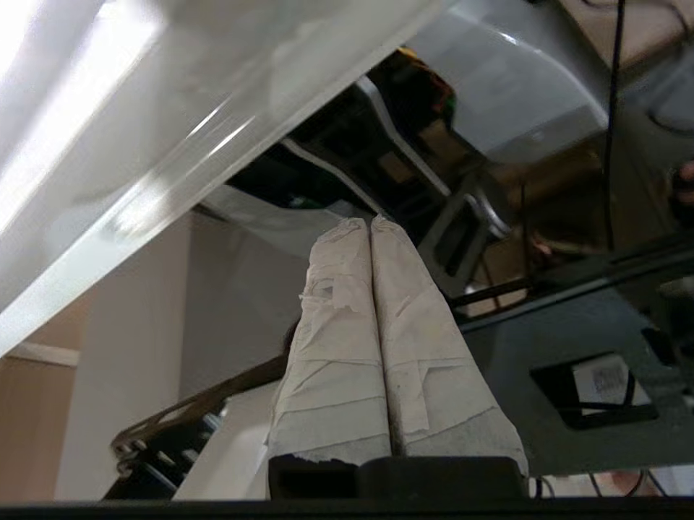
- Check whether the distance from the camera to the spot at x=410, y=179 exceeds 150 cm. Reply YES or NO.
= NO.
- Where along the depth axis is the spot at x=398, y=108, counting from the camera? [cm] Number only.
= 65.4
- What's the camera depth reading for the spot at x=269, y=228? [cm] Number only.
= 80.5
- What's the depth of the spot at x=422, y=152 in this frame? [cm] Number only.
= 70.1
- How far back from the lens is the spot at x=448, y=180? [cm] Number only.
= 72.6
- ok so the spot at x=423, y=159 and the spot at x=549, y=77, which one is further away from the camera in this shot
= spot at x=423, y=159
- How far is the spot at x=269, y=228 away from the spot at x=549, y=77? [cm] Number only.
= 46.8
